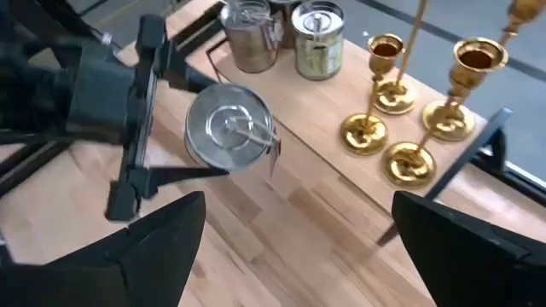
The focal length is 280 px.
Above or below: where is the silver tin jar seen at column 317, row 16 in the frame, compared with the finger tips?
Above.
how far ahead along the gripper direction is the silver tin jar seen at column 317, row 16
Roughly 33.5 centimetres.
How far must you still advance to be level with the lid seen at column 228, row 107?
Roughly 14.8 centimetres.
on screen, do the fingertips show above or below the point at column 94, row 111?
Below.
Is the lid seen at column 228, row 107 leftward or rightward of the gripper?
Left.
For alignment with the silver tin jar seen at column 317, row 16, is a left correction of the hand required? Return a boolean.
False
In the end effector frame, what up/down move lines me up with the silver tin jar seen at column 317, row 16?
Up: 10.1 centimetres.
